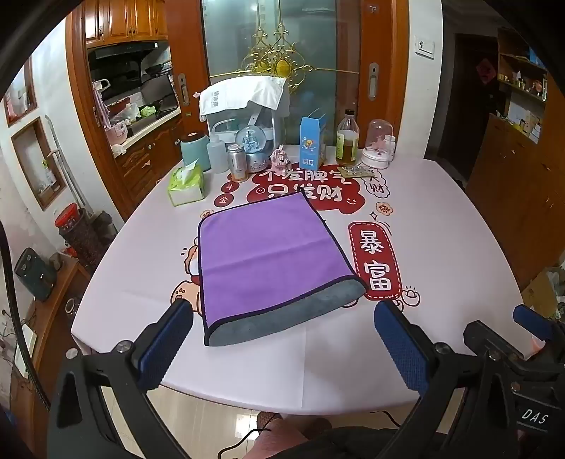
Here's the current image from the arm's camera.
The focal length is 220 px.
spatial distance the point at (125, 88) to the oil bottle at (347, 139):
91 inches
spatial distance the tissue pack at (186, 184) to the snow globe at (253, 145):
9 inches
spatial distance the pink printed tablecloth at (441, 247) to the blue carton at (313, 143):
19 inches
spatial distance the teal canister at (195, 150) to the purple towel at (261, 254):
18 inches
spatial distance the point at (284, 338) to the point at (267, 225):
10 inches
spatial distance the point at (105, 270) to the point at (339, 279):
22 inches
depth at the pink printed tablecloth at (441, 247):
17 inches
